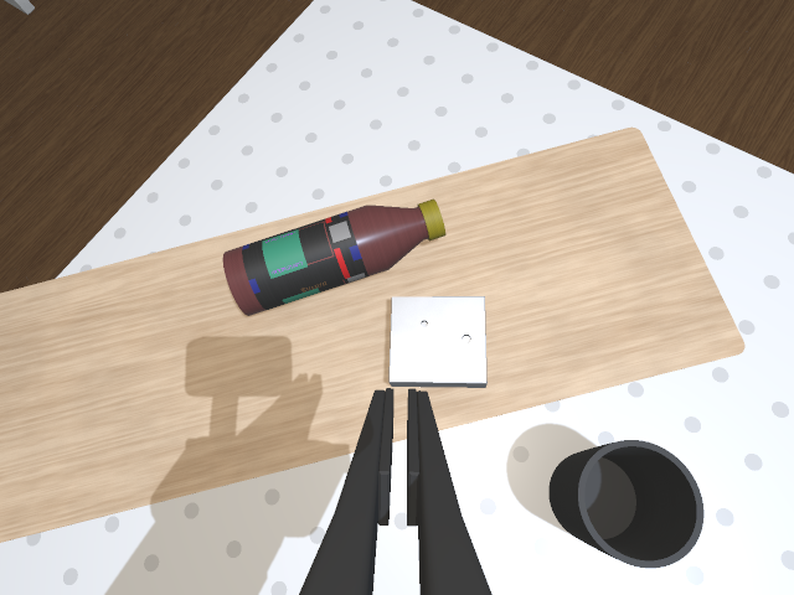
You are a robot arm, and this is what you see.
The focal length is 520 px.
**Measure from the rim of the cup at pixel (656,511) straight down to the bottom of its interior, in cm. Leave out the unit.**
9.0

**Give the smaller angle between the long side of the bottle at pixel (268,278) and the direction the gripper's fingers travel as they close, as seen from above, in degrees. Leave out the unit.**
19

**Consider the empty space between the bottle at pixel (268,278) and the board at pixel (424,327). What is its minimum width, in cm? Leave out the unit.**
2.1

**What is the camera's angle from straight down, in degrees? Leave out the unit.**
20

